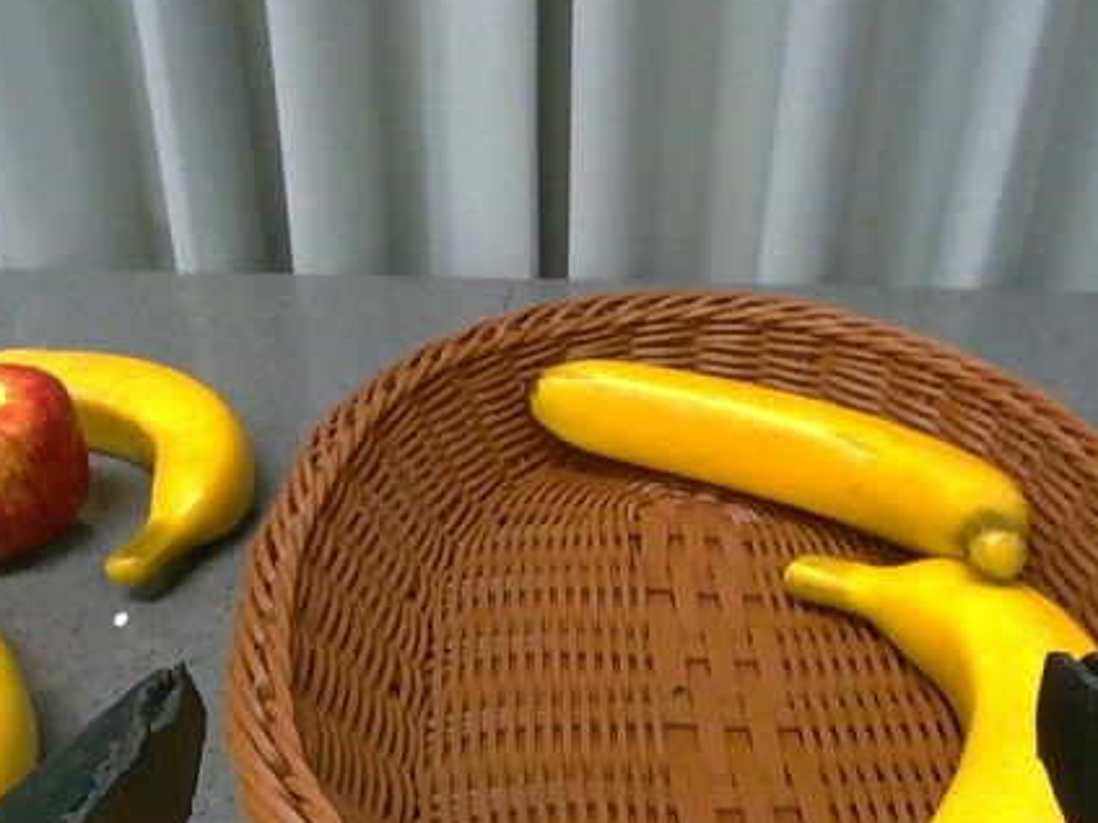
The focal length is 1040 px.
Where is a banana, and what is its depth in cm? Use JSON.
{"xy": [857, 468], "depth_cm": 35.5}
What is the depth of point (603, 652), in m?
0.329
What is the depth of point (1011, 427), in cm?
35.9
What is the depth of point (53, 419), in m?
0.383
